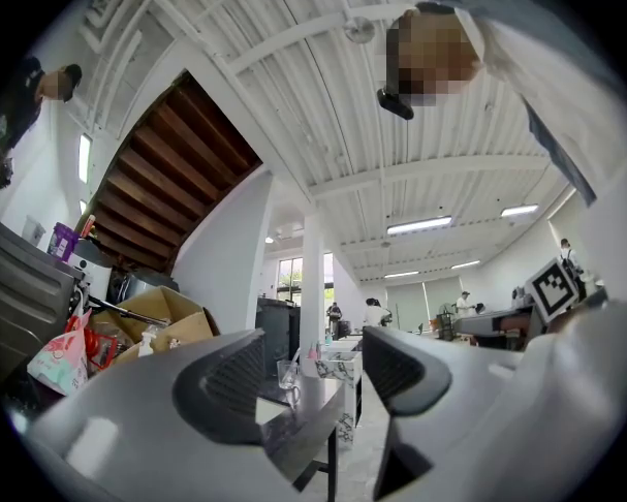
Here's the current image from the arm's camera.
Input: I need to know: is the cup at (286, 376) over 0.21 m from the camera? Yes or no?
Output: yes
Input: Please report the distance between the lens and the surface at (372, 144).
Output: roughly 1.51 m
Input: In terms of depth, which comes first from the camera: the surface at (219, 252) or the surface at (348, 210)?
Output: the surface at (219, 252)
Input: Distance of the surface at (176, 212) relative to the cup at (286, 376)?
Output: roughly 2.12 m
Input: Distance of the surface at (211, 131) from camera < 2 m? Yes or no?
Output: yes
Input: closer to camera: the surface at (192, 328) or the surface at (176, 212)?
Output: the surface at (192, 328)
